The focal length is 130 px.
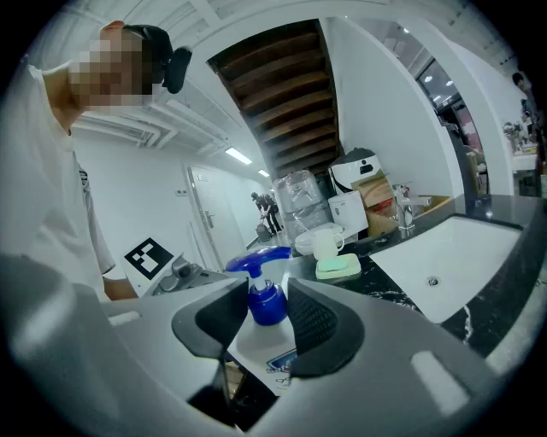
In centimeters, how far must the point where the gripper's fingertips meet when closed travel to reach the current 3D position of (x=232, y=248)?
258.3

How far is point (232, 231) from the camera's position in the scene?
2.686 meters

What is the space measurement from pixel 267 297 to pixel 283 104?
6.647 ft

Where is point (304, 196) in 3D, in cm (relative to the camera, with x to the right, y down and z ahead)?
(37.5, -20.3, 139.1)

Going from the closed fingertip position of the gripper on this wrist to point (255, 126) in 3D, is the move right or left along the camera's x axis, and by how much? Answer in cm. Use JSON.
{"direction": "left", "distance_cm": 20.3}

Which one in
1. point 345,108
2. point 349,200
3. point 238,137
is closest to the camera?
point 349,200

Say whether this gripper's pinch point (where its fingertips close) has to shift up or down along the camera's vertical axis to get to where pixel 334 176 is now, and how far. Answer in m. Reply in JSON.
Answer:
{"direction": "up", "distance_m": 0.510}

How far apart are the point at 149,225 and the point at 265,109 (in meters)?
2.083

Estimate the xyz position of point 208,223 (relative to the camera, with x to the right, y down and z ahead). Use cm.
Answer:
(-106.8, 13.9, 208.9)

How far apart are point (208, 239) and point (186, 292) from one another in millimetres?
2218

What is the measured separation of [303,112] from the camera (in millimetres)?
1521

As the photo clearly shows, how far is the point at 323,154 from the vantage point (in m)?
2.171

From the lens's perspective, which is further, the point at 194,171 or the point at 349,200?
the point at 194,171

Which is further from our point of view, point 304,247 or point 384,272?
point 304,247

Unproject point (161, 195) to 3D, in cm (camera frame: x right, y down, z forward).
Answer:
(-147.4, -26.1, 144.8)

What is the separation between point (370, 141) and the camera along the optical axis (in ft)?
3.824

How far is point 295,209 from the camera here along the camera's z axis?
1442 millimetres

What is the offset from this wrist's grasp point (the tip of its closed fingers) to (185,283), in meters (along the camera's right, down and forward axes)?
(-0.114, 0.045, 0.046)

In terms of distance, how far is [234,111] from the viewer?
1.593 meters

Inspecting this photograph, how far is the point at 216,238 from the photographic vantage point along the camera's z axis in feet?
7.159

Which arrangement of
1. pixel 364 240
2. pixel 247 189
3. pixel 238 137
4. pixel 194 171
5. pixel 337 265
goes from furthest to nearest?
pixel 247 189 → pixel 238 137 → pixel 194 171 → pixel 364 240 → pixel 337 265

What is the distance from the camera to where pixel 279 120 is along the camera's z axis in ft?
5.209

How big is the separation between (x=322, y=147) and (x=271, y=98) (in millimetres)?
1156

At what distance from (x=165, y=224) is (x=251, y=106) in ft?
6.132

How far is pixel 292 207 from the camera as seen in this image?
1451mm

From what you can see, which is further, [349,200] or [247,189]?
[247,189]

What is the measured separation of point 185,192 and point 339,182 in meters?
2.209
